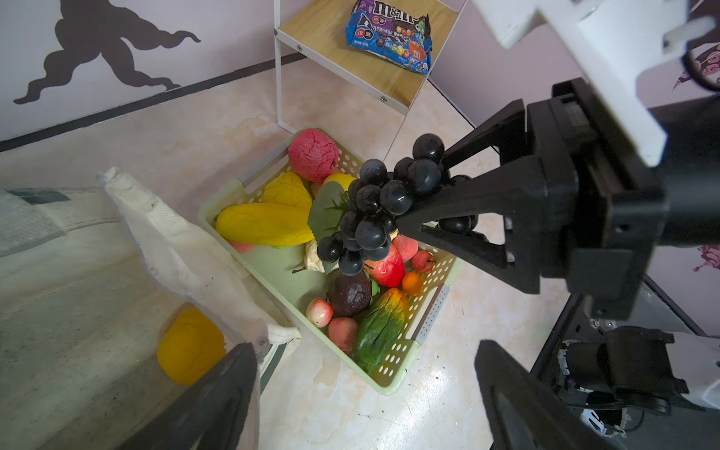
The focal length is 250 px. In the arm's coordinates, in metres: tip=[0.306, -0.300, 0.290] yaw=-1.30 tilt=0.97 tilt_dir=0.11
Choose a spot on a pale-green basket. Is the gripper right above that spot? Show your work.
Pale-green basket: pixel (389, 385)
Spot straight below the gripper: (314, 357)
Error right in the image ~ 0.077 m
Error up in the image ~ -0.026 m
Image right, in the arm's axes = (cos(yaw), sin(yaw)) = (cos(-1.30), sin(-1.30)) = (0.267, -0.964)
Image up, in the arm's axes = (-sin(yaw), cos(yaw)) = (0.964, 0.267)
Move = error right * image right + error up * image up = 0.077 * (0.267, -0.964) + (-0.026) * (0.964, 0.267) = (-0.005, -0.081) m
Target = tip + move = (0.306, -0.300) + (-0.005, -0.081) = (0.301, -0.381) m
Length of the move = sqrt((-0.005)**2 + (-0.081)**2) = 0.081 m
Lined up (within 0.02 m)? 0.081 >= 0.02, so no
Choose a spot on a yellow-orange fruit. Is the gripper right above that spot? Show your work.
Yellow-orange fruit: pixel (190, 347)
Spot straight below the gripper: (314, 357)
Error right in the image ~ -0.127 m
Error up in the image ~ 0.008 m
Image right, in the arm's axes = (cos(yaw), sin(yaw)) = (cos(-1.30), sin(-1.30)) = (0.267, -0.964)
Image up, in the arm's axes = (-sin(yaw), cos(yaw)) = (0.964, 0.267)
Move = error right * image right + error up * image up = -0.127 * (0.267, -0.964) + 0.008 * (0.964, 0.267) = (-0.026, 0.125) m
Target = tip + move = (0.306, -0.300) + (-0.026, 0.125) = (0.280, -0.175) m
Length of the move = sqrt((-0.026)**2 + 0.125**2) = 0.128 m
Lined up (within 0.02 m)? 0.128 >= 0.02, so no
